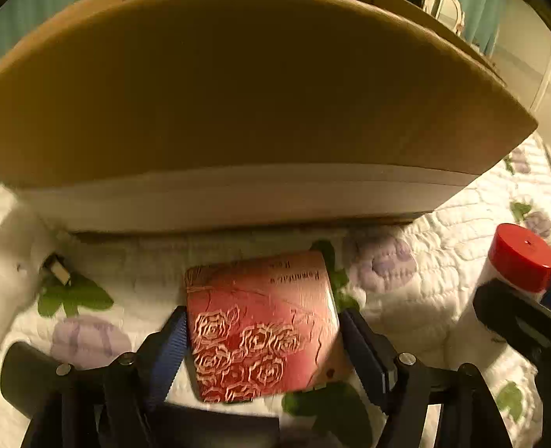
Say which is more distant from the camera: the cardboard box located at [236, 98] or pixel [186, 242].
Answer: Pixel [186, 242].
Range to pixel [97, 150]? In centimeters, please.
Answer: 4.9 centimeters.
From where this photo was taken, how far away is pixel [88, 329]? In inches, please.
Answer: 3.4 inches.
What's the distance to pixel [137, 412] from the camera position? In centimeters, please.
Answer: 4.3 centimeters.
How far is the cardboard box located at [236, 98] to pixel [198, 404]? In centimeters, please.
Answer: 11.4 centimeters.
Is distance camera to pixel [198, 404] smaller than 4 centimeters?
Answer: No.
